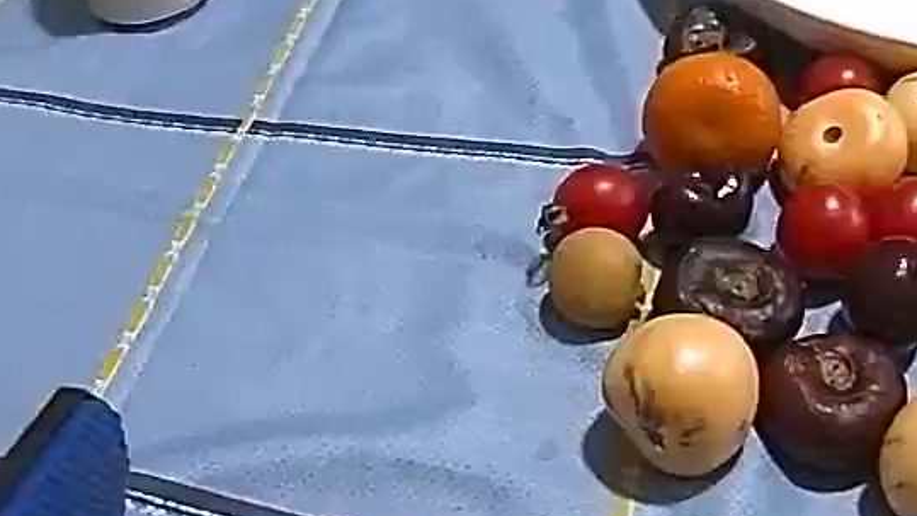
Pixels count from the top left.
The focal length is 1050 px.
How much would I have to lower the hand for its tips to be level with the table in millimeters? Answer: The tips are 127 millimetres up.
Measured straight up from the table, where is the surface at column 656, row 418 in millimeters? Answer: Its height is 22 millimetres.
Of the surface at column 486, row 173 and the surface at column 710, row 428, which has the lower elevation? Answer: The surface at column 486, row 173 is lower.
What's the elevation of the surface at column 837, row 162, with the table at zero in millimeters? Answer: It's 23 millimetres up.
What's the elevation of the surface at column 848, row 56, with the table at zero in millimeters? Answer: Its height is 27 millimetres.
